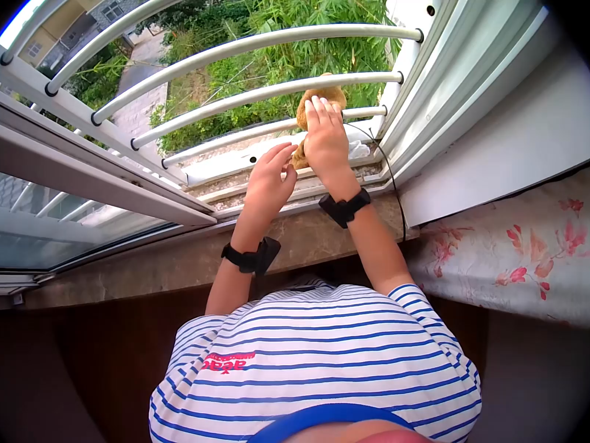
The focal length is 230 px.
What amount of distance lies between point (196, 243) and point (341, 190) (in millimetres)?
341

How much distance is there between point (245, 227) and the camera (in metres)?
0.345

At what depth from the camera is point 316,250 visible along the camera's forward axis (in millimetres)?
469

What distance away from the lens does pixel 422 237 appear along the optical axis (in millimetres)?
552

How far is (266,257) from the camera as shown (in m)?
0.401

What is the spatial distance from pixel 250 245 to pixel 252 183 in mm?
98

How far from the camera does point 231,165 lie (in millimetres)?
502

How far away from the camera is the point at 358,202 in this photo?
356 millimetres

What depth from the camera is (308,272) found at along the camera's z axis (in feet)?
3.501

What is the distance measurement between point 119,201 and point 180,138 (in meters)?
6.083

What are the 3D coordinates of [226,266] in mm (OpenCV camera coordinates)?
(-112, 73, 355)

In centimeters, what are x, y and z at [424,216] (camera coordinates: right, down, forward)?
(26.5, -1.3, 40.9)

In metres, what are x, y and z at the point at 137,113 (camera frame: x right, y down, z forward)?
(-5.305, -3.850, 5.739)

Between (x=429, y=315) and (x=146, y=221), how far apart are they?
57.7cm

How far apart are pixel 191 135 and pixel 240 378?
607.3 centimetres

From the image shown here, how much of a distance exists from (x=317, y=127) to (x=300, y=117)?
54mm

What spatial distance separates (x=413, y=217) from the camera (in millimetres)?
445

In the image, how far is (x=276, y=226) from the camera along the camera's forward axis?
0.483 m
